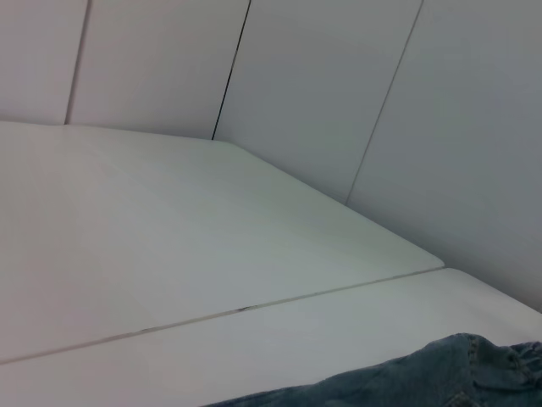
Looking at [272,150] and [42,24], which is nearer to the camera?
[42,24]

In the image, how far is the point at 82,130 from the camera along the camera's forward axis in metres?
0.907

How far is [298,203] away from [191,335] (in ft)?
1.607

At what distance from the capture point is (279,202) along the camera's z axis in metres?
0.863

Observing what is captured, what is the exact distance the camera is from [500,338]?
2.022ft

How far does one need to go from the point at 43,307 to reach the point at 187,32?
0.716 metres

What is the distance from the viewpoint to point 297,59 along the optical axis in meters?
1.038

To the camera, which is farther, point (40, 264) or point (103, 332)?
point (40, 264)

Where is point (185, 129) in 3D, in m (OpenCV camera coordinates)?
(-0.170, -0.162, 1.089)

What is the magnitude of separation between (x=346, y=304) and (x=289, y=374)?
0.564ft

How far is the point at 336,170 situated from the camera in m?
0.998

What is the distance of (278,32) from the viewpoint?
3.469 ft

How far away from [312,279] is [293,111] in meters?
0.524

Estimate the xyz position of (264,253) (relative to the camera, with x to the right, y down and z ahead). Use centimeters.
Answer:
(-0.1, 5.9, 63.6)

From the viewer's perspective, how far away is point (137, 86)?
3.164ft

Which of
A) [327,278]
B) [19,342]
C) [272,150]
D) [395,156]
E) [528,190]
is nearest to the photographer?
[19,342]

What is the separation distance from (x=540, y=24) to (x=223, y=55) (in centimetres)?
58.5

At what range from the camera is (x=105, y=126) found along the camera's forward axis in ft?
3.136

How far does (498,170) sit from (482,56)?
0.603 ft

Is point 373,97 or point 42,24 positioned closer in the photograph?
point 42,24

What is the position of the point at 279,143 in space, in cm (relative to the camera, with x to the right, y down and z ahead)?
(2.8, -13.1, 107.7)

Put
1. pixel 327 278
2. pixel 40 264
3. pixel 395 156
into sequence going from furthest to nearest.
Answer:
pixel 395 156 > pixel 327 278 > pixel 40 264

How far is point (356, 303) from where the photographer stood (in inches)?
22.93
